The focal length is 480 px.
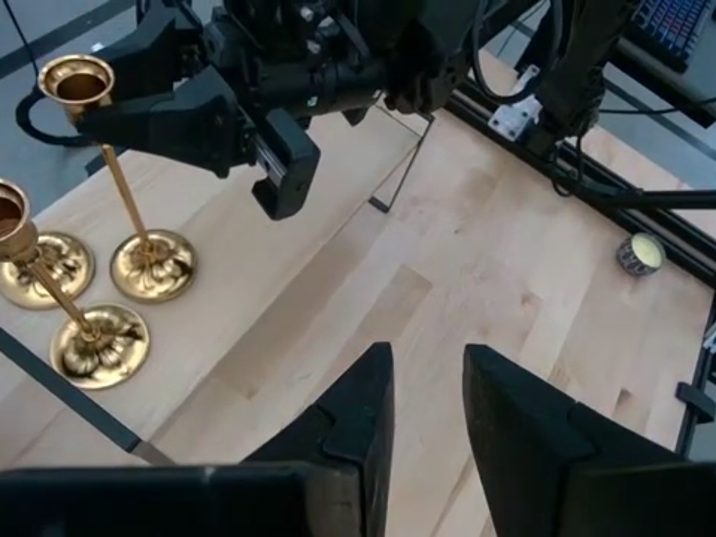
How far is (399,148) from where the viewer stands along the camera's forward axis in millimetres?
522

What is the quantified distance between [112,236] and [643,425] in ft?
2.131

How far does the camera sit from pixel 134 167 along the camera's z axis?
0.442m

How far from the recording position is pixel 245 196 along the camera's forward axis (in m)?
0.454

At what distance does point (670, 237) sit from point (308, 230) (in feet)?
2.059

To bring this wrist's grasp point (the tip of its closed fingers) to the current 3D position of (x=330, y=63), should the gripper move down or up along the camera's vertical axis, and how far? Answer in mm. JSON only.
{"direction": "up", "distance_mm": 147}

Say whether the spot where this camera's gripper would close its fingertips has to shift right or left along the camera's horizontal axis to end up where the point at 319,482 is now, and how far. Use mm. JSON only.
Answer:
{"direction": "left", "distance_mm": 18}

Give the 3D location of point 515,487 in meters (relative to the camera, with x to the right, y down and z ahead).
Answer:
(0.025, 0.034, 0.074)

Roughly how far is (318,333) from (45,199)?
1268 millimetres

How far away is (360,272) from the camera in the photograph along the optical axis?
0.614 m

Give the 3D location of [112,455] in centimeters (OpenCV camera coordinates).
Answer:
(-23.7, 18.1, 47.2)

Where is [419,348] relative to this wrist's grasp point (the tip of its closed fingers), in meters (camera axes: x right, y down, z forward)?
(0.061, 0.077, 0.477)

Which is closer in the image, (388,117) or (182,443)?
(182,443)

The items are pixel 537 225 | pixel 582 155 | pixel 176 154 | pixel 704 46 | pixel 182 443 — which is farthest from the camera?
pixel 704 46

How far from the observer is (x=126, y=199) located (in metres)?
0.323

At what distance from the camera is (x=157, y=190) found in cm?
43.7

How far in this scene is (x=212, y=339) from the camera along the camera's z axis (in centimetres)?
38.9

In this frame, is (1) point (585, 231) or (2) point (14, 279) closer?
(2) point (14, 279)

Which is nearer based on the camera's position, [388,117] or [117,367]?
[117,367]

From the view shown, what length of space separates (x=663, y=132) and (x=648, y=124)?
8.3cm

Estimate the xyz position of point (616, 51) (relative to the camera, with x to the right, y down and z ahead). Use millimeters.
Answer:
(489, -410, 887)

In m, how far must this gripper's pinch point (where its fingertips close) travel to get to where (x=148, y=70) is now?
0.252

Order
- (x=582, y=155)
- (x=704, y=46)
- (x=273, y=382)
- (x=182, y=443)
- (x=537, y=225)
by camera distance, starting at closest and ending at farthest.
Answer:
(x=182, y=443), (x=273, y=382), (x=537, y=225), (x=582, y=155), (x=704, y=46)

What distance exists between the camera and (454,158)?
0.736 metres

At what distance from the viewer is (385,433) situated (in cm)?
8.1

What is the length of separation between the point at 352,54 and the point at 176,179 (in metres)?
0.220

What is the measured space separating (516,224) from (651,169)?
0.324 metres
